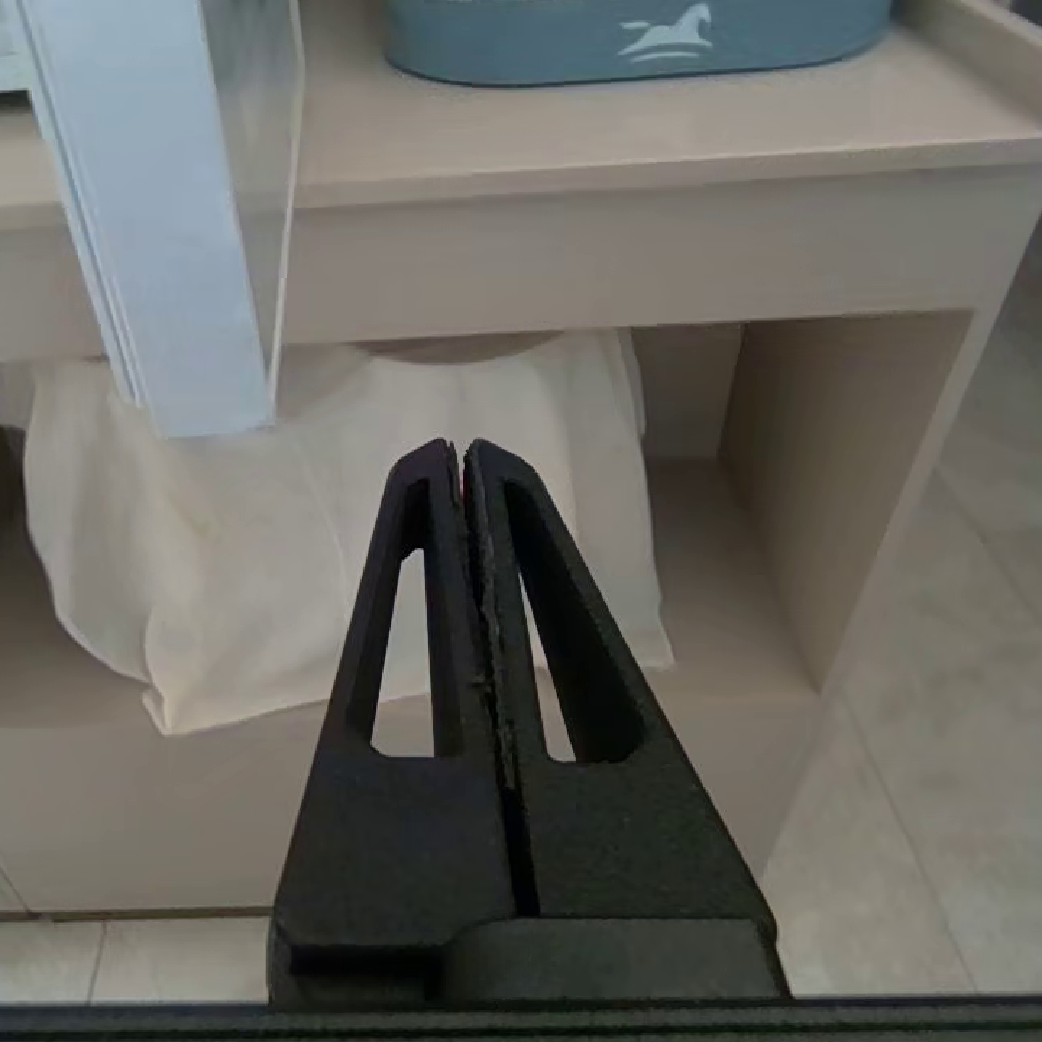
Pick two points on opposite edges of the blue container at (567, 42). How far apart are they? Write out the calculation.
Actual size: about 31.0 cm
Edges: (388, 42), (874, 42)
Size in the image = 874 - 388 = 486 px
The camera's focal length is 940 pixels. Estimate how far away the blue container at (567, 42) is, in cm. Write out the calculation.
Distance from the camera = focal length * actual size / size in the image = 940 * 31.0 / 486 = 60.0 cm
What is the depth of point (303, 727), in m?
0.852
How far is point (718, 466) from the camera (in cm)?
103.8
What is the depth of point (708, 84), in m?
0.573
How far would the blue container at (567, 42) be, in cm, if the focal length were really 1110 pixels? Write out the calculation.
Distance from the camera = focal length * actual size / size in the image = 1110 * 31.0 / 486 = 70.8 cm
